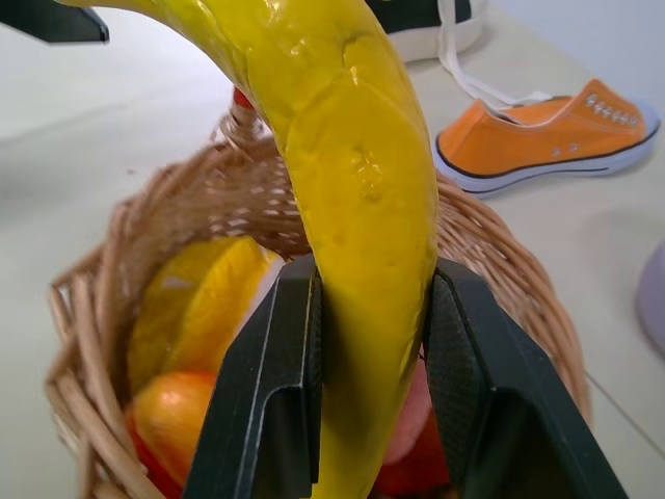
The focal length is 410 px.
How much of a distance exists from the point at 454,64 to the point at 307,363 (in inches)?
19.41

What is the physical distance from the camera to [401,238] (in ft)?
0.248

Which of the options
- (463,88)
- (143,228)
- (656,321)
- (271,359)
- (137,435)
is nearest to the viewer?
(271,359)

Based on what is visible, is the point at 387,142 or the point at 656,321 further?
the point at 656,321

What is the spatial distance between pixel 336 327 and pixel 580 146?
381 millimetres

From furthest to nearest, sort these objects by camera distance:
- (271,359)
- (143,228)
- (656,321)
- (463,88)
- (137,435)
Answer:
(463,88)
(656,321)
(143,228)
(137,435)
(271,359)

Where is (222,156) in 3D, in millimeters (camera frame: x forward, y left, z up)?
(188, 48, 42)

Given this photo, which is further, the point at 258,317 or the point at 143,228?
the point at 143,228

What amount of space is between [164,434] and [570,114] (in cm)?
39.7

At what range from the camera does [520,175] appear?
13.77 inches

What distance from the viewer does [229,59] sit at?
7.6 cm

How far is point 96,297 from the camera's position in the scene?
0.127 metres

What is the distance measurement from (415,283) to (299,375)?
2.9 cm

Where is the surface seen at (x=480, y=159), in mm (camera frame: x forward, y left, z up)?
(332, -125, 72)

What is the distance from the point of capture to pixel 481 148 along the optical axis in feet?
1.088

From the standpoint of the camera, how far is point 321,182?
0.076m

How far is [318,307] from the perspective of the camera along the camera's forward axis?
7.5cm

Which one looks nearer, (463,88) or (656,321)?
(656,321)

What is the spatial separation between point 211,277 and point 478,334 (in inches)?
5.59

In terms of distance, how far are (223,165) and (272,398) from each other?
0.498 feet

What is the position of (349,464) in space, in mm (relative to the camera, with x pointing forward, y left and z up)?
(89, -5, -47)

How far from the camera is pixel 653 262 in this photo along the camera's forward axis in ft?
0.894

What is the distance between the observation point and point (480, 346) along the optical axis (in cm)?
6.3
